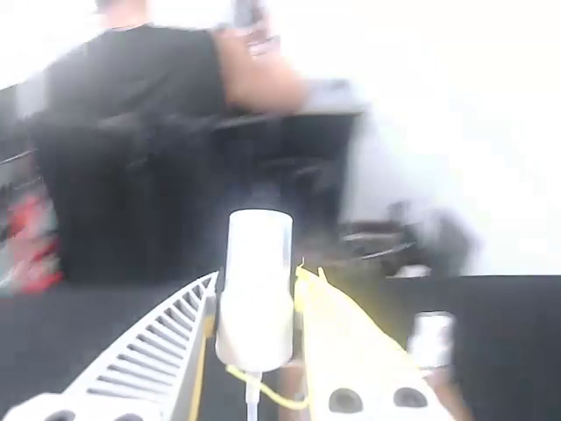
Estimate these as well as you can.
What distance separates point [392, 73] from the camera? 1610 millimeters.
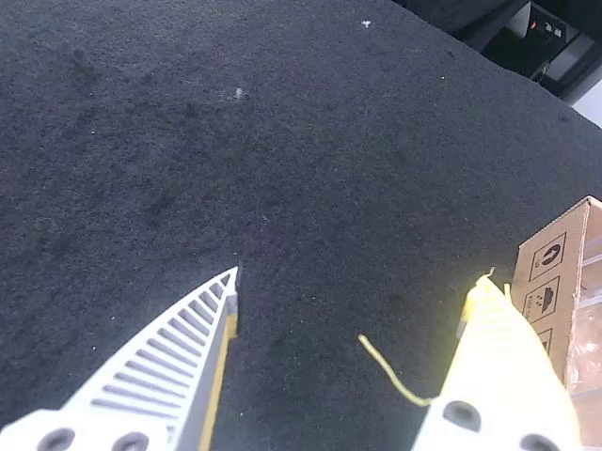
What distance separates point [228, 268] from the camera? 197 millimeters.
